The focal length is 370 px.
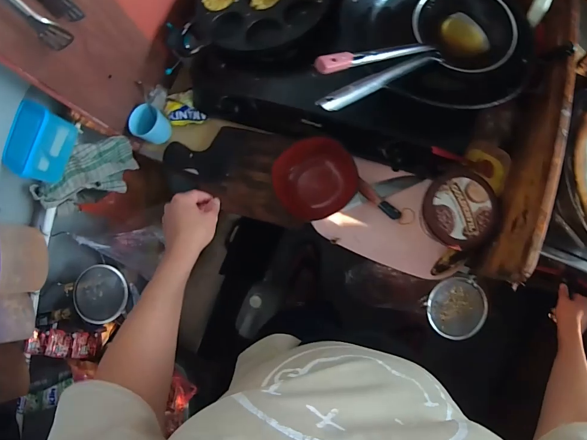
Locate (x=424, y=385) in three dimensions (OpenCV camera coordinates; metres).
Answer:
(0.148, 0.195, 0.383)

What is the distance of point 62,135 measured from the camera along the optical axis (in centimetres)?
59.5

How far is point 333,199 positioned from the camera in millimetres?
699

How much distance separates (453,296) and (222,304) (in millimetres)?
873

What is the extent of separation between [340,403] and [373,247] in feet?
1.403

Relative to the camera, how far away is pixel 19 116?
538 millimetres

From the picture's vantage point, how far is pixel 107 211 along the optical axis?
2.664 ft

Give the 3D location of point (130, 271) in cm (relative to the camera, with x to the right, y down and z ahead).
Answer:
(-46.2, 14.5, 96.6)

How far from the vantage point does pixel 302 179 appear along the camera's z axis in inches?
27.99

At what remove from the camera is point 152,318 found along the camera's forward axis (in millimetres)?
433

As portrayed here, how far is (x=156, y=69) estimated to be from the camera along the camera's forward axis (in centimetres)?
75.6

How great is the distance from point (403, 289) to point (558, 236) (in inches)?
14.52

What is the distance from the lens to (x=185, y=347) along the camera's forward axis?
130.7cm

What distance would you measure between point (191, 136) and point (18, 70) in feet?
1.373

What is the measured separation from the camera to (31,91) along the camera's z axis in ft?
1.793

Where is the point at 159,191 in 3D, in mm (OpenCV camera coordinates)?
(-391, -81, 1032)

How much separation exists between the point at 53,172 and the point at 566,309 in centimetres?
100.3
